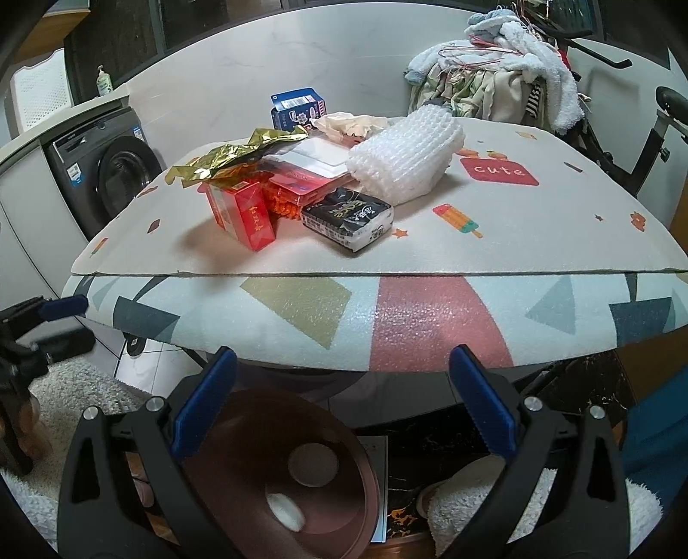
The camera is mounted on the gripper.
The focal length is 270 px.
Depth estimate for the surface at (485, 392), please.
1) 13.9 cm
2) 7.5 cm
2
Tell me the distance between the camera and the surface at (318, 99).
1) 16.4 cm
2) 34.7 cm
2
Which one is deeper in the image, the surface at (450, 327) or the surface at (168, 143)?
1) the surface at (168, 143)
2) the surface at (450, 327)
1
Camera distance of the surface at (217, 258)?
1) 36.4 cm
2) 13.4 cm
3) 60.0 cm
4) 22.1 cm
4
